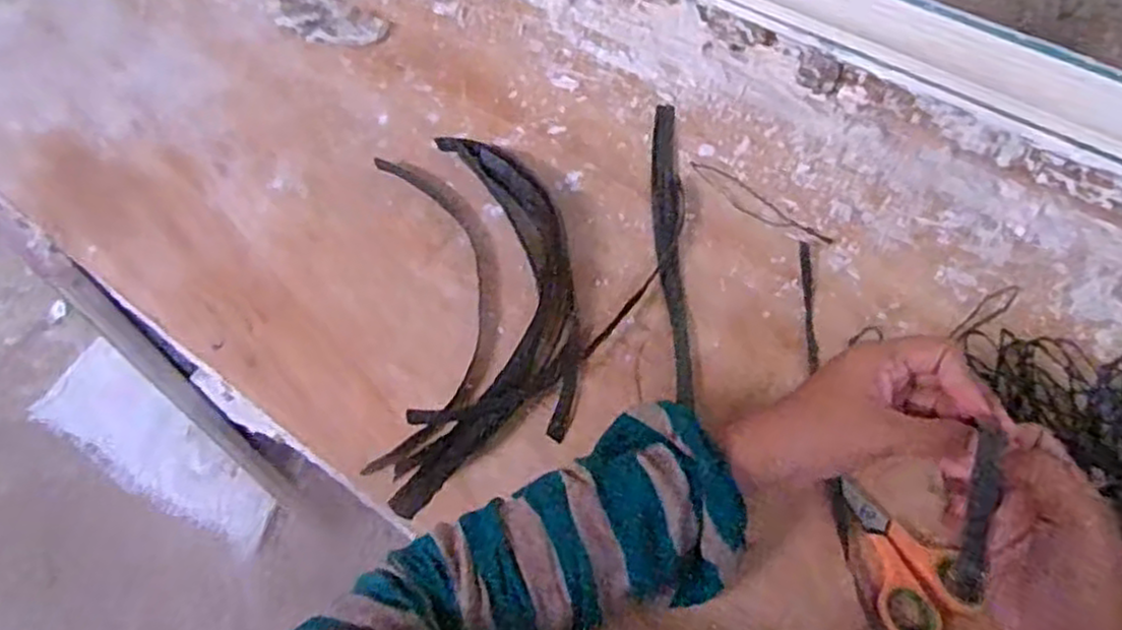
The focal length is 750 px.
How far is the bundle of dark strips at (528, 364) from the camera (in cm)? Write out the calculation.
Edges: (435, 138), (424, 508)
Actual size ≈ 26.0 cm
Apparent size = √((435 - 424)² + (508 - 138)²) = 370 px
Depth = focal length × actual size / apparent size = 750 × 26.0 / 370 = 52.7 cm
